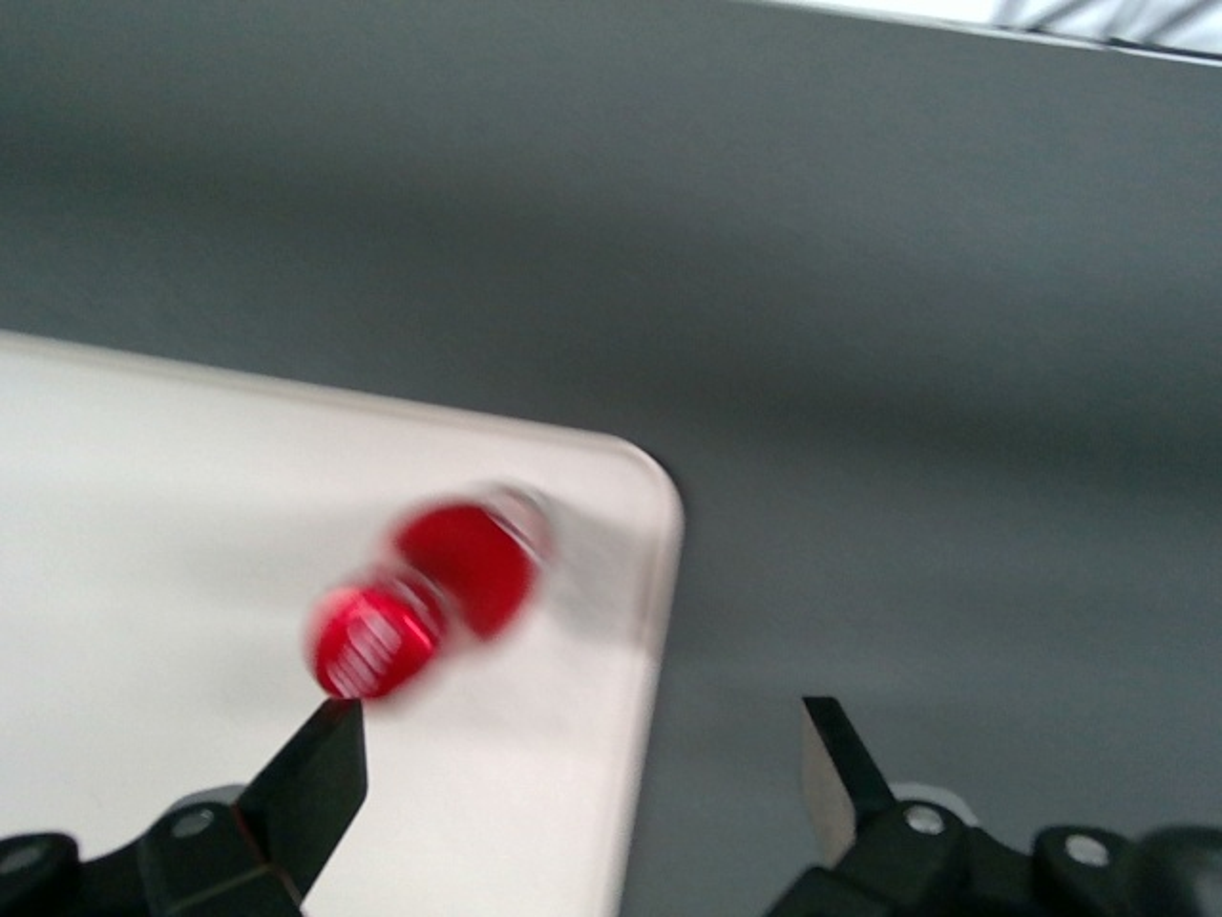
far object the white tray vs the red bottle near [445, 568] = The white tray.
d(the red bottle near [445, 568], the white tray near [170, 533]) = 20.5 centimeters.
